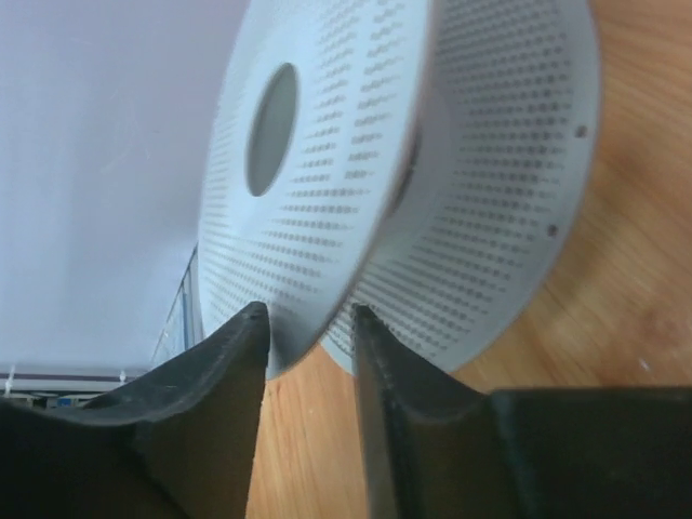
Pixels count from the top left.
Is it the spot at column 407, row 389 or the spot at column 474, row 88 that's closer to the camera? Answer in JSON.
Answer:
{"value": "spot at column 407, row 389"}
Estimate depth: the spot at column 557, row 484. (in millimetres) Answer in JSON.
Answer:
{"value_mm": 30}
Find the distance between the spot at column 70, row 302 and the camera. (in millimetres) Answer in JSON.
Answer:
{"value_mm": 550}
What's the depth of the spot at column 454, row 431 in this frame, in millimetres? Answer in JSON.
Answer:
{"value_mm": 44}
